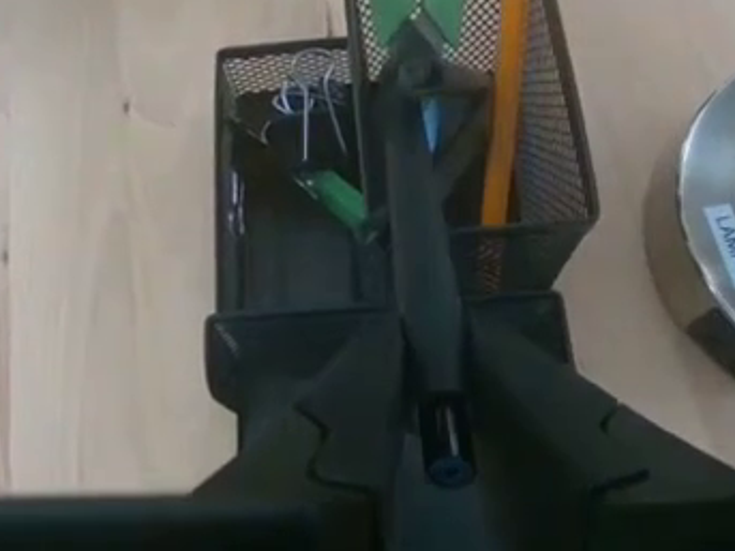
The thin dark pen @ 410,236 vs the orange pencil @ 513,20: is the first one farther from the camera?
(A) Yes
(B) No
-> (B)
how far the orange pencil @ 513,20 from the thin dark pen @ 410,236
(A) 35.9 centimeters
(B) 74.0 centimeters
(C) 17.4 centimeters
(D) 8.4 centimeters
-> (D)
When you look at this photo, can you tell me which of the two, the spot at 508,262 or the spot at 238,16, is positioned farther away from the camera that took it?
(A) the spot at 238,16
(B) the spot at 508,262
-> (A)
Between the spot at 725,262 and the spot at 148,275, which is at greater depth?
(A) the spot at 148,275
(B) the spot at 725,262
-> (A)
